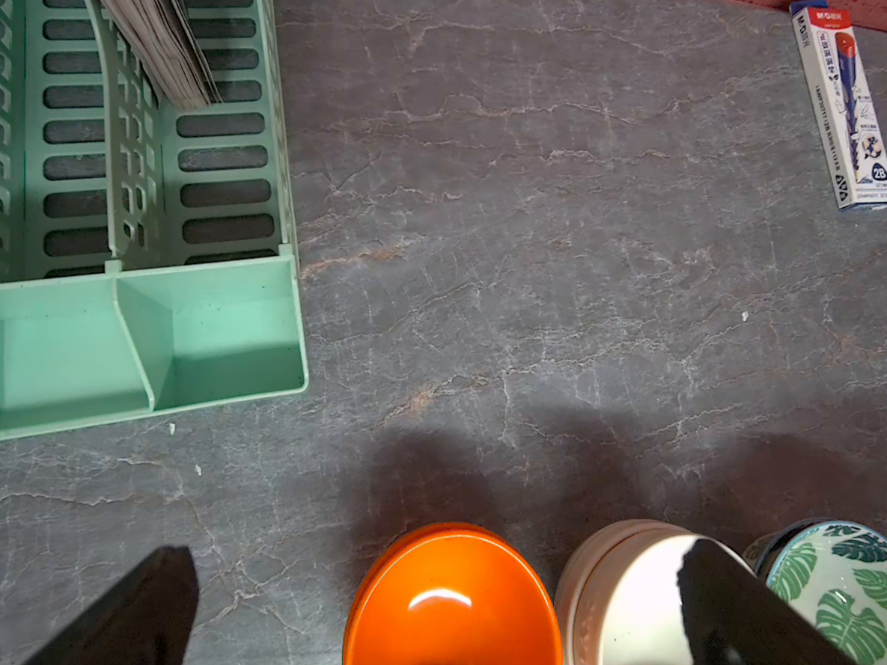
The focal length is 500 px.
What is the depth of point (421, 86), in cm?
39.4
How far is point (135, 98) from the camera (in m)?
0.300
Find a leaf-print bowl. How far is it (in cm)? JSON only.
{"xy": [837, 570], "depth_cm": 33.9}
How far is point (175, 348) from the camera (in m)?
0.317
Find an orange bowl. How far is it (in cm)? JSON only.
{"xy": [452, 632], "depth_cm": 29.6}
